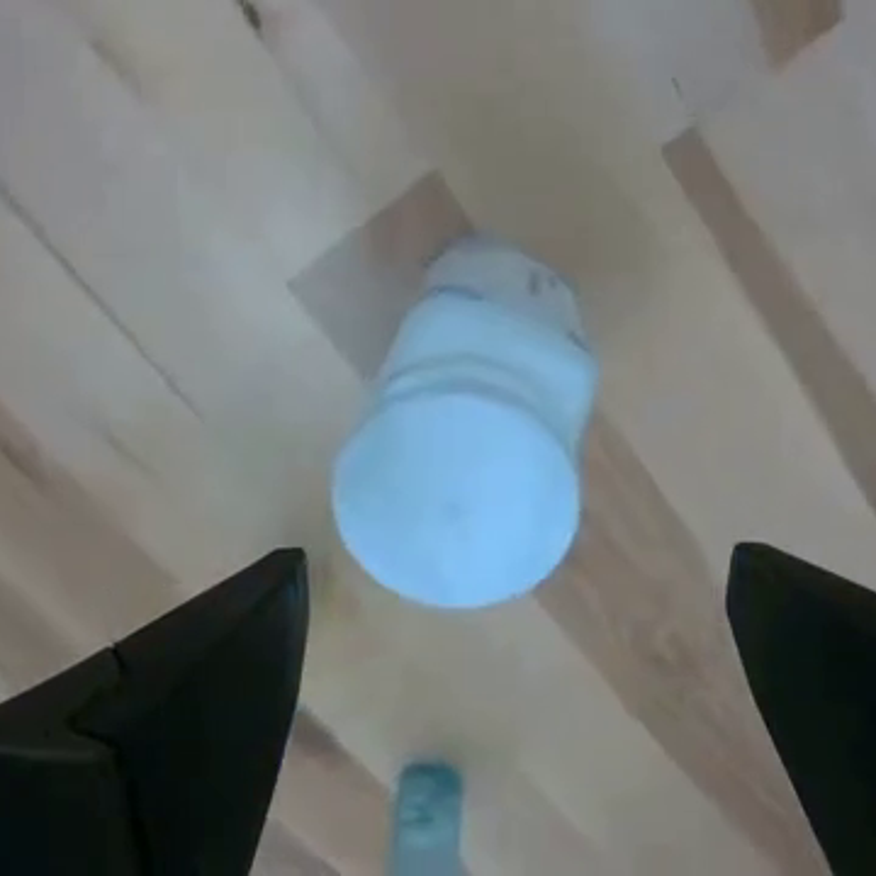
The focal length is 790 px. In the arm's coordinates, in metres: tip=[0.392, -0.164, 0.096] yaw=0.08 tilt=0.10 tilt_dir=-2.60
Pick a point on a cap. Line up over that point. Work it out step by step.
Cap: at (456, 497)
Spot straight below the gripper: (519, 530)
Error right in the picture: about -0.010 m
Error up in the picture: about 0.005 m
Picture right, in the arm's axes = (cos(yaw), sin(yaw)) = (cos(0.08), sin(0.08)) = (0.997, 0.080)
Picture up, in the arm's axes = (-sin(yaw), cos(yaw)) = (-0.080, 0.997)
Move = error right * picture right + error up * picture up = -0.010 * (0.997, 0.080) + 0.005 * (-0.080, 0.997) = (-0.010, 0.004) m
Target = tip + move = (0.392, -0.164) + (-0.010, 0.004) = (0.382, -0.160) m
Distance to move = sqrt((-0.010)^2 + 0.004^2) = 0.011 m
Lined up already (within 0.02 m)? 0.011 < 0.02, so yes
